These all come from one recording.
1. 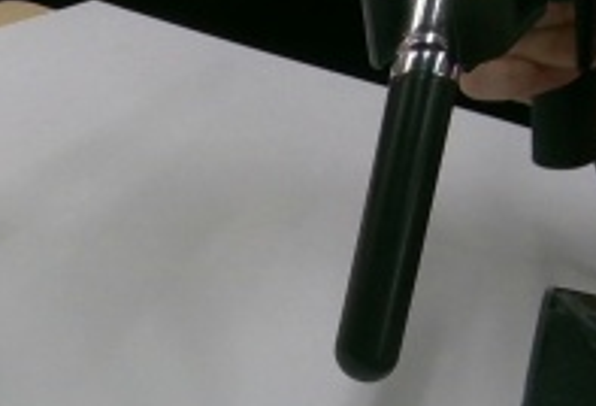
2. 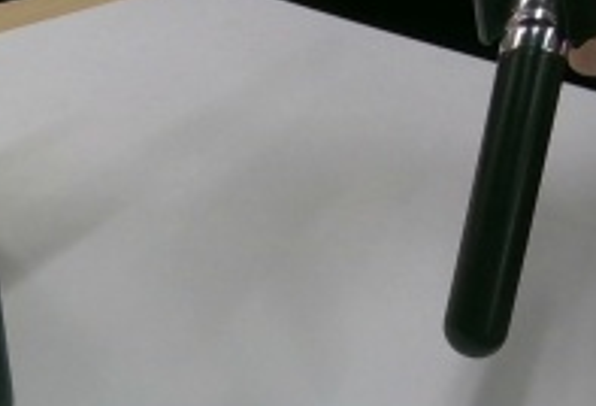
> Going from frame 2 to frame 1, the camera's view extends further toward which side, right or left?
right
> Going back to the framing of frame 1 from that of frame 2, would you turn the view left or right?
right
